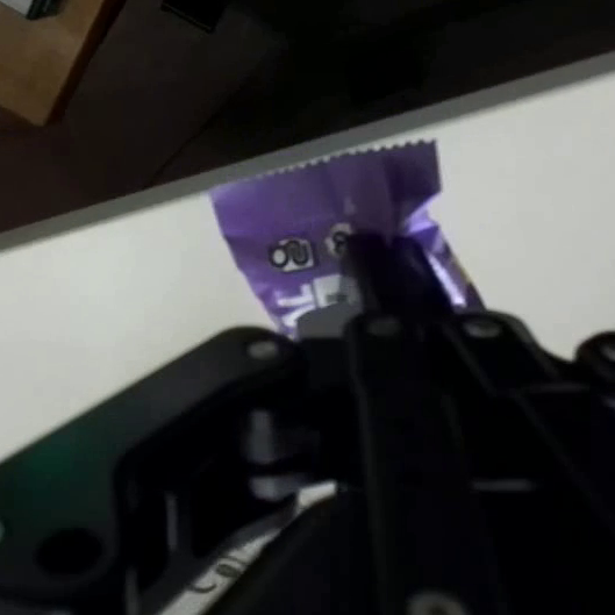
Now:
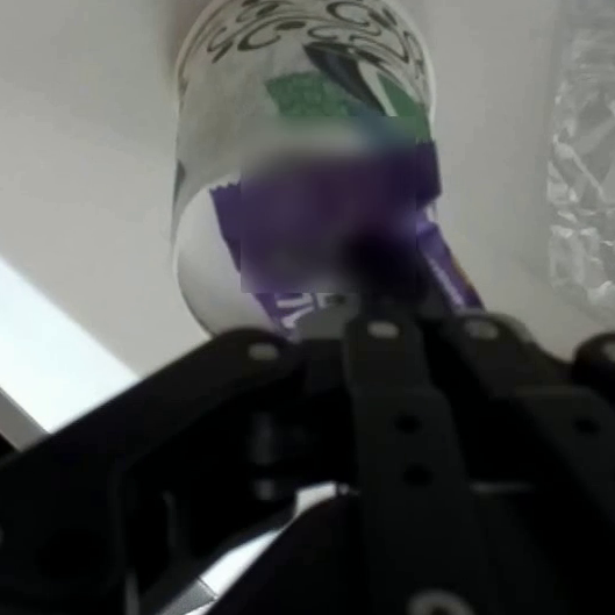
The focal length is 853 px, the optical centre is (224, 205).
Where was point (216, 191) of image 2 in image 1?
moved
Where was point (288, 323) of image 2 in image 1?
moved
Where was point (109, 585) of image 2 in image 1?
on the gripper
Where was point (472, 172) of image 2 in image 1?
out of view
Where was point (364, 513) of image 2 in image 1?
on the gripper
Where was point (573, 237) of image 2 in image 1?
out of view
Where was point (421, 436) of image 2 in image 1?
on the gripper
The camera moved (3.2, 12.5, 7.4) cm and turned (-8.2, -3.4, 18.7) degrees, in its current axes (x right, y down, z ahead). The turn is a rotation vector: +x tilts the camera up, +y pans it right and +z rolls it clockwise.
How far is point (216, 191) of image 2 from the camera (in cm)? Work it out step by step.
In image 1: it moved, so can't triangulate
Depth by eye ~ 17.4 cm
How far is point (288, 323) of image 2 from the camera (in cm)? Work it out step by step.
In image 1: it moved, so can't triangulate
Depth by eye ~ 16.8 cm
